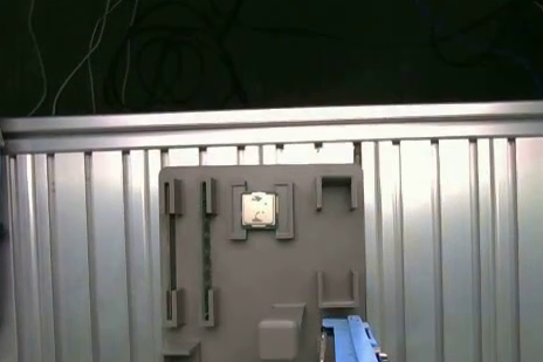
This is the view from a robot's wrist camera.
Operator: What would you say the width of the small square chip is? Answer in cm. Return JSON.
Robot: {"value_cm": 3.4}
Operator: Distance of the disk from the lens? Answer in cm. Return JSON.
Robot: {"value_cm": 18.6}
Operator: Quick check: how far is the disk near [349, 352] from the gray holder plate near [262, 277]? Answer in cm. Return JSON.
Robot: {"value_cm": 29.4}
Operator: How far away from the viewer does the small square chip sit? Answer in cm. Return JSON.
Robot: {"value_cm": 45.7}
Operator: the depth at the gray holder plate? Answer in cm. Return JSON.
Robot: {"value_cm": 47.0}
